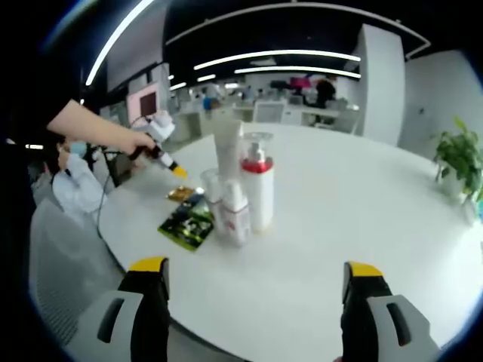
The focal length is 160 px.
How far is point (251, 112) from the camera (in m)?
2.48
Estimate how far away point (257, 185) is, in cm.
22.2
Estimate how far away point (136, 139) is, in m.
0.31
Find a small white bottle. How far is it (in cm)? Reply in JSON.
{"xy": [235, 203], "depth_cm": 20.4}
